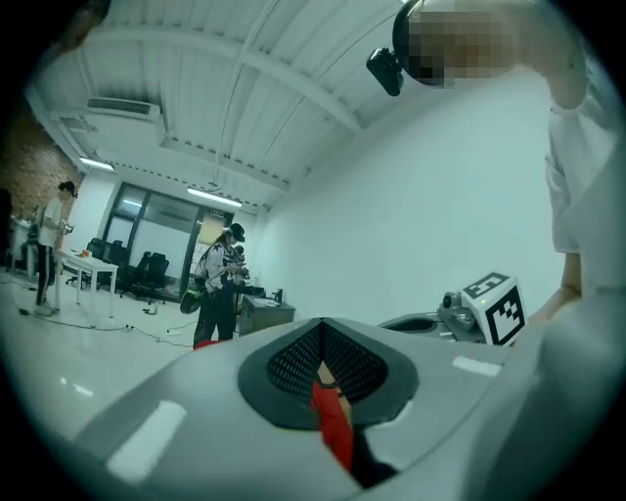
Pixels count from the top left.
**Question:** Let me know whether the spot at pixel (253, 325) is farther from the camera than 60 cm. (Y/N)
**Answer:** Y.

**Question:** From the camera, how far is the spot at pixel (217, 263)?
**Answer:** 144.1 cm.

**Question:** Compare the depth of the spot at pixel (413, 300) and the spot at pixel (336, 168). Which is farther?
**Answer:** The spot at pixel (336, 168).

**Question:** Estimate the distance from the camera to the spot at pixel (393, 143).
**Answer:** 103.4 cm.

**Question:** What's the range from the camera to the spot at pixel (376, 167)?
**Answer:** 115.9 cm.

**Question:** depth of the spot at pixel (419, 293)
**Answer:** 72.8 cm.

**Question:** Roughly how far is the spot at pixel (376, 167) from the spot at pixel (393, 143) in the actual scene?
**Answer:** 27.6 cm.

